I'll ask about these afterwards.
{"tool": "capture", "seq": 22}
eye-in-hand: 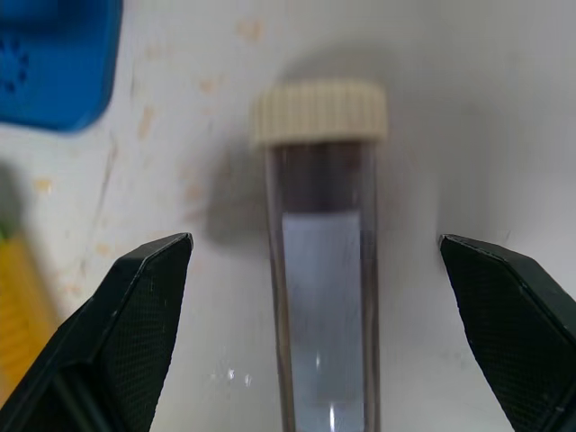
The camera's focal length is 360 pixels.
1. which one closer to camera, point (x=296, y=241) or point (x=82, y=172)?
point (x=296, y=241)
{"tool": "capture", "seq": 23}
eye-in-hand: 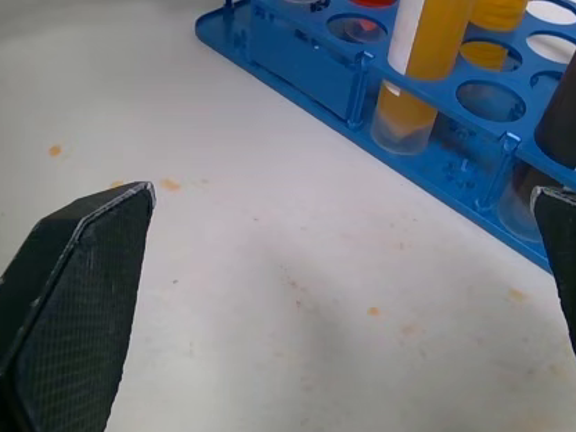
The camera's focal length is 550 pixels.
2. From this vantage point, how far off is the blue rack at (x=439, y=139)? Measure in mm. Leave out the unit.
261
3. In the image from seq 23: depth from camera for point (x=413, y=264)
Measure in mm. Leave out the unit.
223
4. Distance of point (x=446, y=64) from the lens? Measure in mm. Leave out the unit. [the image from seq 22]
95
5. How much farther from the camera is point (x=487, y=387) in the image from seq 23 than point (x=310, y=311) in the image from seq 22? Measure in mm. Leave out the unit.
101
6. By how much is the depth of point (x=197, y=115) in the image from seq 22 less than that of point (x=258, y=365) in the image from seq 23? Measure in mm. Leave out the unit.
80
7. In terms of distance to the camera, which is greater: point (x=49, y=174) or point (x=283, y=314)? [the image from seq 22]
point (x=49, y=174)
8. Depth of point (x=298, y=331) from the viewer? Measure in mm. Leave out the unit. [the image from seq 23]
201
